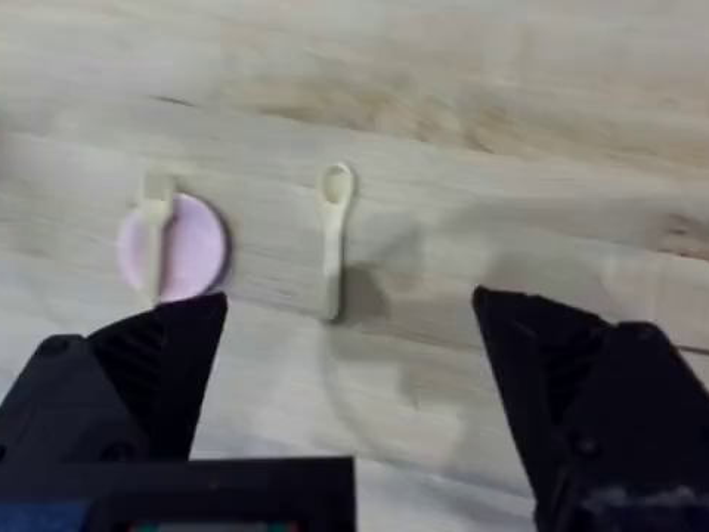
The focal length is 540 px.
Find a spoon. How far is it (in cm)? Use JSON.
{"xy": [334, 235], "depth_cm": 37.8}
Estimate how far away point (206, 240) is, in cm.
38.9
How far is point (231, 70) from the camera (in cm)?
39.5
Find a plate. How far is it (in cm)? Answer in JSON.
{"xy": [173, 246], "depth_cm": 39.5}
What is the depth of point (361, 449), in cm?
38.1
